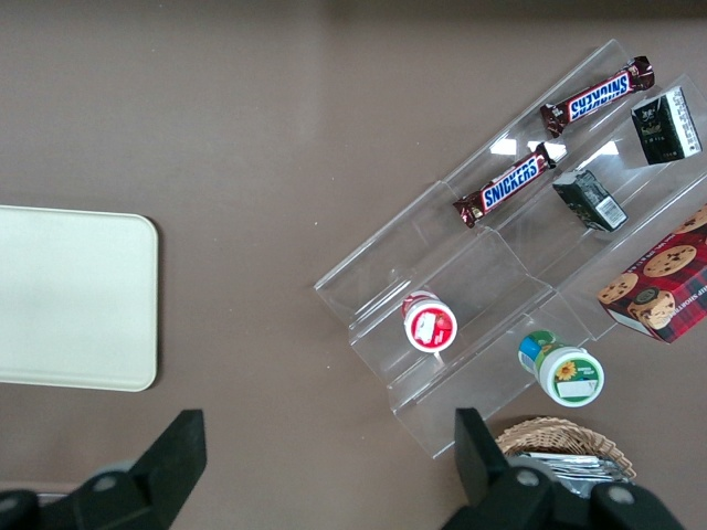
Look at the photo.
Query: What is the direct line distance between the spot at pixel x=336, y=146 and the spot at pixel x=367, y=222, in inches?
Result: 4.4 in.
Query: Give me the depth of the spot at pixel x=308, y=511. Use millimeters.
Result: 663 mm.
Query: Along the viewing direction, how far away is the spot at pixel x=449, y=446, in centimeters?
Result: 53.0 cm.
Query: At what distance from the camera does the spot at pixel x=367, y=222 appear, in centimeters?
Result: 60.3 cm.
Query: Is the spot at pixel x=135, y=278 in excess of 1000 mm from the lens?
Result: No.
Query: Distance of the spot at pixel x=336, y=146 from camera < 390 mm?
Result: No.
